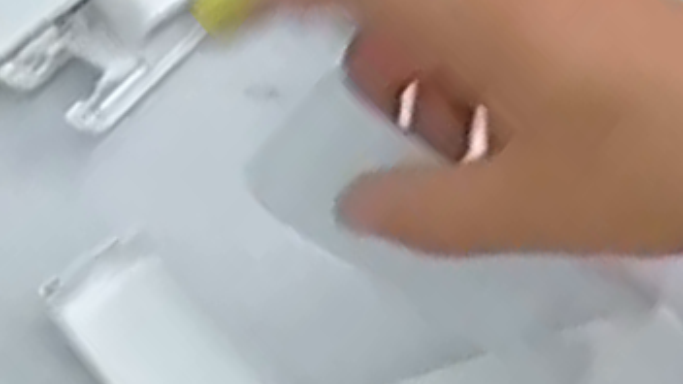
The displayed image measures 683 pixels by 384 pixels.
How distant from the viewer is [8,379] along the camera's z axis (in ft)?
1.41

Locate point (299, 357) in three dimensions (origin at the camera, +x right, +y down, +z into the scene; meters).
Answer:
(-0.012, 0.047, 0.428)

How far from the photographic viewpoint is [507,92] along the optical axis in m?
0.32

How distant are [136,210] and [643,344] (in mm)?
157

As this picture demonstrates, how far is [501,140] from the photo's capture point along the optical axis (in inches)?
12.95

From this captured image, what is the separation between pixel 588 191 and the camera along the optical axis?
323 mm

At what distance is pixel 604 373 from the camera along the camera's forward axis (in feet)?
1.33

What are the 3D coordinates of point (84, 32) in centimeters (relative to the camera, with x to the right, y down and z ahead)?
(-8.3, -5.2, 48.9)

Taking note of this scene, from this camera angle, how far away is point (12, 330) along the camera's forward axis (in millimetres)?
436

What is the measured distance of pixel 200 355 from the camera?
0.43 metres

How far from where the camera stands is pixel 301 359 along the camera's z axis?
42.8 cm

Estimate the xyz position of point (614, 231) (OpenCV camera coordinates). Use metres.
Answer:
(0.060, 0.009, 0.326)

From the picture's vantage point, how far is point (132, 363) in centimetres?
43.1
